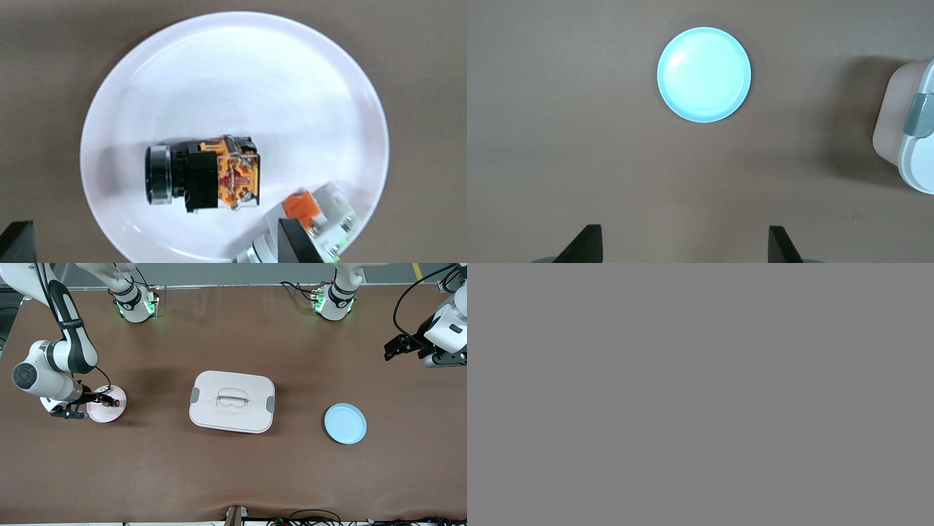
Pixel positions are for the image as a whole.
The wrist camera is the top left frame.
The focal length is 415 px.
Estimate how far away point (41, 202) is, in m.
0.276
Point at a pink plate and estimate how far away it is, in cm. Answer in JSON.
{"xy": [235, 86], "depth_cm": 25.5}
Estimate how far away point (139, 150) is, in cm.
26.4
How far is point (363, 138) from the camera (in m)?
0.256
